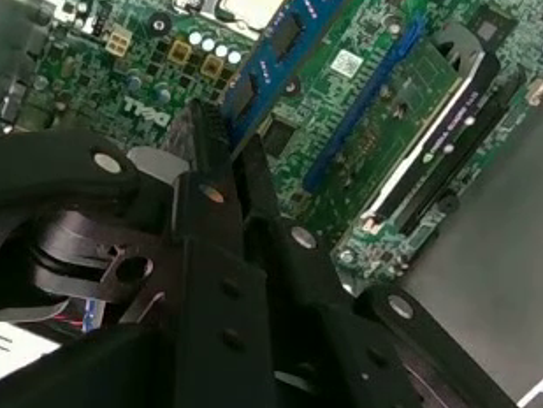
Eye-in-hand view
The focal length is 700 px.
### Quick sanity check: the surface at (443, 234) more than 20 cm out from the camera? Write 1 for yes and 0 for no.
1

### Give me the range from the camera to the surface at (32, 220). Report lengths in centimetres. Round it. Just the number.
11

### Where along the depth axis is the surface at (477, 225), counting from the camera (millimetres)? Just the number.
391

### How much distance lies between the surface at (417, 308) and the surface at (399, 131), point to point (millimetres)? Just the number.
199

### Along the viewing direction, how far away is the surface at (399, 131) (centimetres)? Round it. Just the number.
32

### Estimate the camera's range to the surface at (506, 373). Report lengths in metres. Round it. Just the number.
0.33

